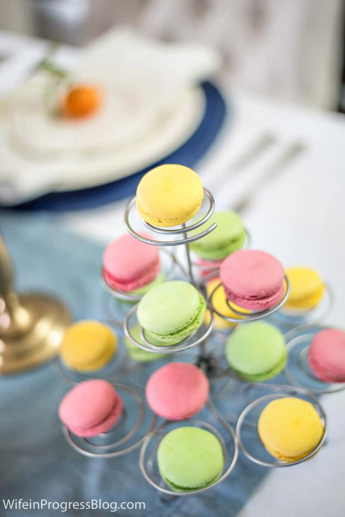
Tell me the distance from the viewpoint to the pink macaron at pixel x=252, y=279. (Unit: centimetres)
~46.6 centimetres
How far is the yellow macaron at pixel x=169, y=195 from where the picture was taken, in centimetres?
~43.6 centimetres
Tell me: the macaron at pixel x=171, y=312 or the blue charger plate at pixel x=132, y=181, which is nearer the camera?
the macaron
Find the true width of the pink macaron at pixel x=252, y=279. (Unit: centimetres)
~4.7 centimetres
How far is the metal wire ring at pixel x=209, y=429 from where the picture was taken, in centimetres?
~53.6 centimetres
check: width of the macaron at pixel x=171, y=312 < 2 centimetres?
no
